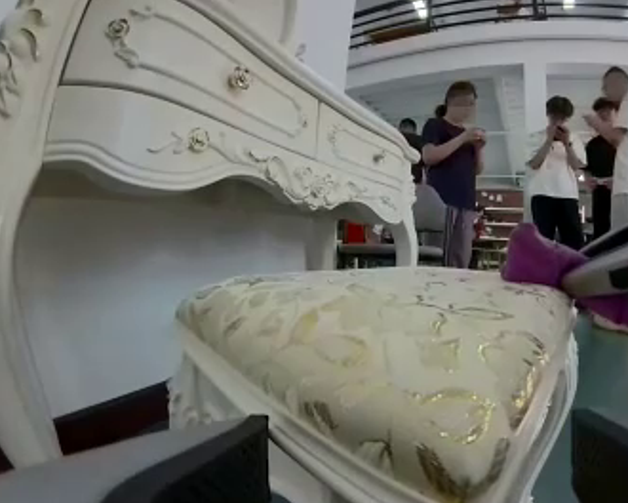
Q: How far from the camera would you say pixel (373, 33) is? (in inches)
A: I'd estimate 137.8 inches.
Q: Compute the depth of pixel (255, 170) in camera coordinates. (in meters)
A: I'd say 0.441 meters.
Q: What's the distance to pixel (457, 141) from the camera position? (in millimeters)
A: It's roughly 1341 millimeters from the lens.
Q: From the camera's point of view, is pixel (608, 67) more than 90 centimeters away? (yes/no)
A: Yes
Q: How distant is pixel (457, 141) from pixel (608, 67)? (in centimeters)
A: approx 224.6 centimeters
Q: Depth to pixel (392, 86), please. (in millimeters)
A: I'd estimate 3154 millimeters.
